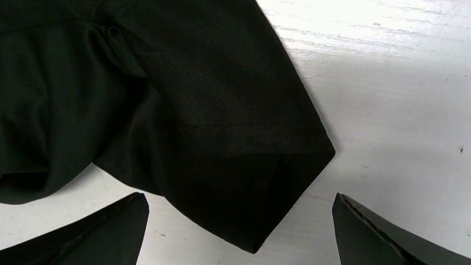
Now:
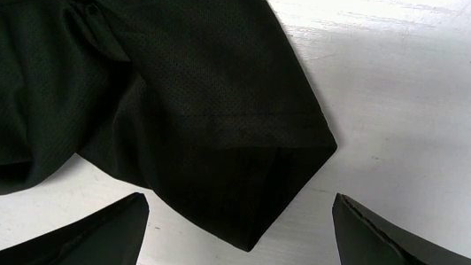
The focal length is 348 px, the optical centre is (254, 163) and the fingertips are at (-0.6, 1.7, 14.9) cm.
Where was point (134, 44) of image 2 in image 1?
[152, 62]
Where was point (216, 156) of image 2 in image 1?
[222, 164]
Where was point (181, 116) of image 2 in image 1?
[193, 126]
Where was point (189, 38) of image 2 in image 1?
[202, 56]
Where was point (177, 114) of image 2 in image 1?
[189, 124]
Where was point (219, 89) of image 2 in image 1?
[228, 101]
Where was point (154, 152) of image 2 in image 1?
[166, 161]
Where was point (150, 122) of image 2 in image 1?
[163, 133]
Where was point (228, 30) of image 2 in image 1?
[236, 49]
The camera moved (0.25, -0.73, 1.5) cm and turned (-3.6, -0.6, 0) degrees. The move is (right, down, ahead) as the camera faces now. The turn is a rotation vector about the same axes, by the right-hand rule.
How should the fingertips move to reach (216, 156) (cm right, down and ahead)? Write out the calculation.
Same point in image 1: (222, 164)
Lens distortion: small
Corrected for the turn = (222, 164) rotated by (3.6, 0.6, 0) degrees = (226, 142)
Shift in y = 142 - 156 = -14 px
Pixels from centre = 142 - 163 = -21 px
Depth = (focal length · move down - pixels from centre · move ahead) / shift = (348 · (-0.73) - (-21) · 1.5) / (-14) = (-254.04 - (-31.5)) / (-14) = -222.54 / (-14) = 15.9 cm
Right of the camera = (x - centre x) · depth / focal length = (216 - 254) · 15.9 / 348 = -1.7 cm
Down from the camera = (y - centre y) · depth / focal length = (156 - 163) · 15.9 / 348 = -0.3 cm
From the fingertips = (right, down, depth) - fingertips = (-1.7, -0.3, 15.9) - (-0.6, 1.7, 14.9) = (-1.1, -2.0, 1.0) cm
Is that point where the fingertips would close? no
